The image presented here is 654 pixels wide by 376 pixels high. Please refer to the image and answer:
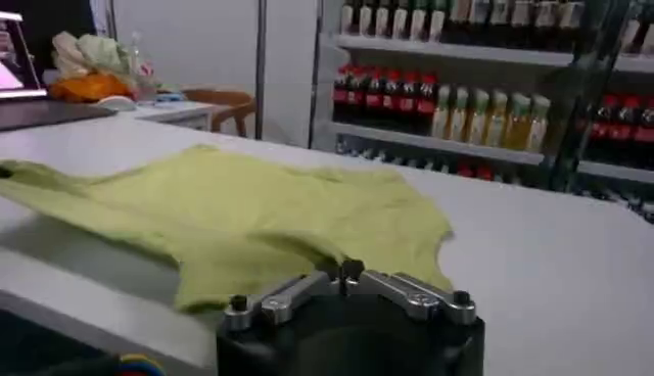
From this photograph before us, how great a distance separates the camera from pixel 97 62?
1094 millimetres

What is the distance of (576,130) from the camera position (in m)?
1.152

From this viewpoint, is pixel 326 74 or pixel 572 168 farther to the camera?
pixel 326 74

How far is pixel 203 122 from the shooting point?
4.194 ft

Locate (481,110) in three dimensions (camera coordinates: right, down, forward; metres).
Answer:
(0.593, -0.329, 1.325)

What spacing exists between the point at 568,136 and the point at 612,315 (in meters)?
1.051

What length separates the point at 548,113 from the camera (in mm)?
1278

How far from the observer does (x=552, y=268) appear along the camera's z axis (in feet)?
1.321

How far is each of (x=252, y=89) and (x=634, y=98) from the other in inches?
76.17

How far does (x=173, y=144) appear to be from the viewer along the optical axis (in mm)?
745

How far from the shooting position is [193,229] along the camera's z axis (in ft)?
1.270

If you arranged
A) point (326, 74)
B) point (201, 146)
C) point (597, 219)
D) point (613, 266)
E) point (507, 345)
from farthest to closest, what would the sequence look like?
point (326, 74), point (201, 146), point (597, 219), point (613, 266), point (507, 345)

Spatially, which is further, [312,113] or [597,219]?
[312,113]

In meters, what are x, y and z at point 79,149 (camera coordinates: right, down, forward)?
(-0.496, -0.088, 0.659)

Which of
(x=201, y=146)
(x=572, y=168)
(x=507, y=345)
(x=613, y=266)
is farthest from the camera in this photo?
(x=572, y=168)

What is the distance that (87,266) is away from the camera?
0.326m

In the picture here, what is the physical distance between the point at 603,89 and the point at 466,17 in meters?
0.525

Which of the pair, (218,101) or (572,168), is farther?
(218,101)

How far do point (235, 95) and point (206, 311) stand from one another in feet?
6.187

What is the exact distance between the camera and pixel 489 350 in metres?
0.272

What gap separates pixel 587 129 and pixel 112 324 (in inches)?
55.21

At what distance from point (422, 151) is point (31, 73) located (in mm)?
1490

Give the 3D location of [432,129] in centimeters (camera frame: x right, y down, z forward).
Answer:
(42.2, -27.1, 140.2)
